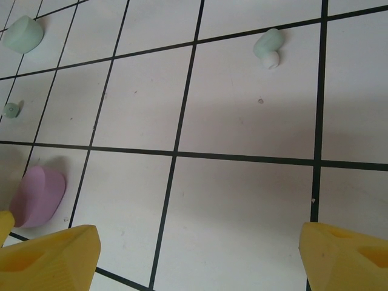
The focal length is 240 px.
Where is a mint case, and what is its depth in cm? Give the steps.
Location: (24, 32)
Opposite edges: (10, 49), (38, 21)
Apparent size = sqrt((38 - 10)^2 + (49 - 21)^2) = 40 px
Physical size ≈ 5.6 cm
Distance = focal length * physical size / apparent size = 240 * 5.6 / 40 = 33.6 cm
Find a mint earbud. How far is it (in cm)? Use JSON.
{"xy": [269, 48], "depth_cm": 16.4}
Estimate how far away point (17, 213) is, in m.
0.225
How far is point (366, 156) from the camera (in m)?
0.131
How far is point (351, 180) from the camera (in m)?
0.131
